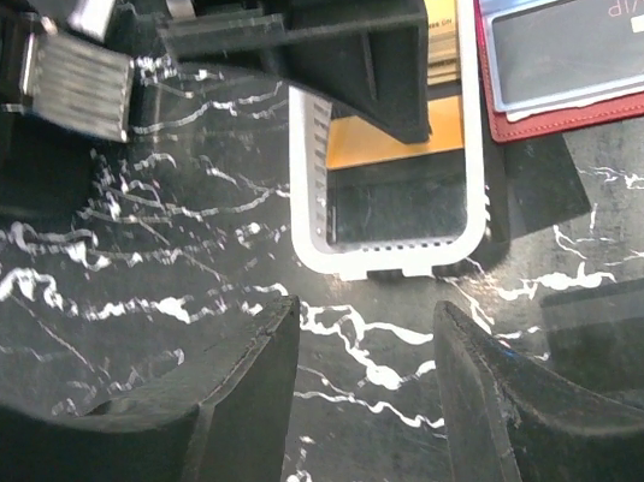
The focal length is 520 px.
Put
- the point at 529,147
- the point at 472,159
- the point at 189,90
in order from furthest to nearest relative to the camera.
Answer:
the point at 189,90, the point at 529,147, the point at 472,159

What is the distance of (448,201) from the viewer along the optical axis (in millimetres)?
281

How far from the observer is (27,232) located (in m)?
0.46

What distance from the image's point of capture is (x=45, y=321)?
1.431 ft

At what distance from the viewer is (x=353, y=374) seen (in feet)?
1.01

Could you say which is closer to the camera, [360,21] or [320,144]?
[360,21]

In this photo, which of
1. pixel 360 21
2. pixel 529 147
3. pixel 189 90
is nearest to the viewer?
pixel 360 21

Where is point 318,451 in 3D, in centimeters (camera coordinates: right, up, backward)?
(-0.2, -12.7, -31.2)

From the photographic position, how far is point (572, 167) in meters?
0.27

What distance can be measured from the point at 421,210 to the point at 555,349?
0.10m

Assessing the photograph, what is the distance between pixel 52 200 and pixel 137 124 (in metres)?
0.09

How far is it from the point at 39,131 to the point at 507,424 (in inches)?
15.72

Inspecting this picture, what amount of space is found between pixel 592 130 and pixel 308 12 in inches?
6.54

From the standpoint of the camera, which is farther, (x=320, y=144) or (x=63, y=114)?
(x=63, y=114)

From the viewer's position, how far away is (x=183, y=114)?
400 millimetres

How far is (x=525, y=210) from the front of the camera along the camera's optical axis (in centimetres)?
27.6

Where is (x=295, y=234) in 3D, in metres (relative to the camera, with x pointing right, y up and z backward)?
(-0.014, 0.003, -0.294)

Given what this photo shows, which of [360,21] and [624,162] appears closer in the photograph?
[360,21]

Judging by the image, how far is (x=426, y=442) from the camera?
0.929 ft

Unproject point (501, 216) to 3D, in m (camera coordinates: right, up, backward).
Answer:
(0.100, 0.013, -0.282)

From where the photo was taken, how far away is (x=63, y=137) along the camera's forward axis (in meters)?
0.41

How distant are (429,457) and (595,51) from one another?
237mm

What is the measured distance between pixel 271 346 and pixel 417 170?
0.656 ft
